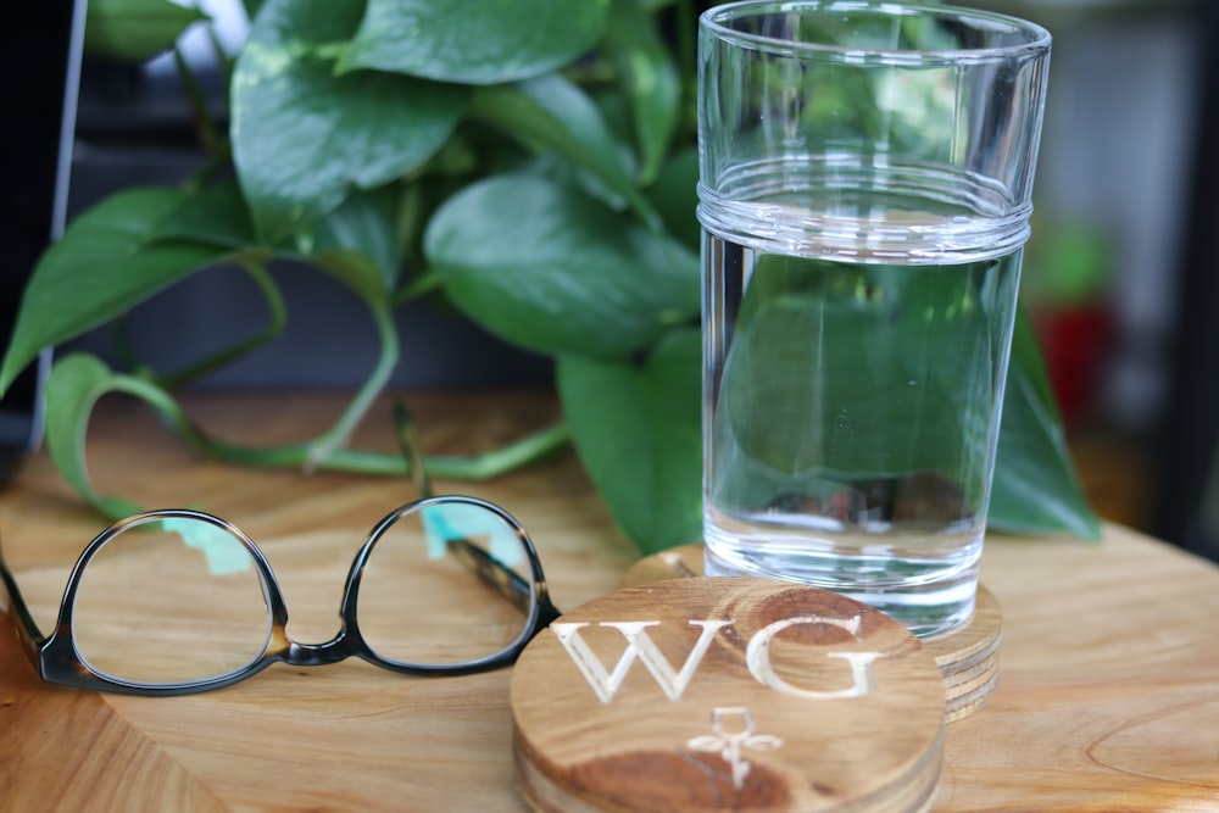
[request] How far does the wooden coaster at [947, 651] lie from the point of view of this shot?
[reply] 46.3 centimetres
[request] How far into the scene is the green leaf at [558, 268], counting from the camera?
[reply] 56.9 centimetres
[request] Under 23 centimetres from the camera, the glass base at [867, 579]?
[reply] No
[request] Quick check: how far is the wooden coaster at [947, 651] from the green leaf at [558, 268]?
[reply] 17.1 centimetres
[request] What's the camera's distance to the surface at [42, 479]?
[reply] 58.1 centimetres
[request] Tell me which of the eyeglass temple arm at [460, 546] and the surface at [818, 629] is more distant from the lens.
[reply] The eyeglass temple arm at [460, 546]
